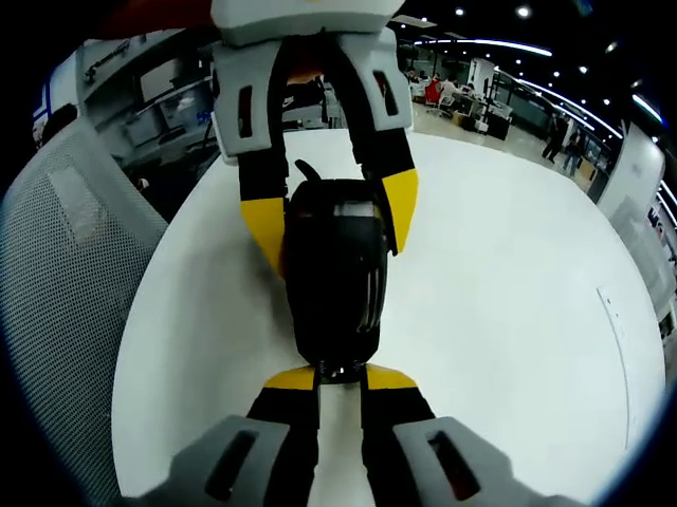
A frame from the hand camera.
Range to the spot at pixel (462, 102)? around 303.0 centimeters
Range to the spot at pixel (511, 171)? around 36.4 centimeters
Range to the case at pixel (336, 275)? around 9.1 centimeters
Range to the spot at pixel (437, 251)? around 19.5 centimeters
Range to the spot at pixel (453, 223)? around 22.4 centimeters
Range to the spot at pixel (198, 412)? around 9.9 centimeters
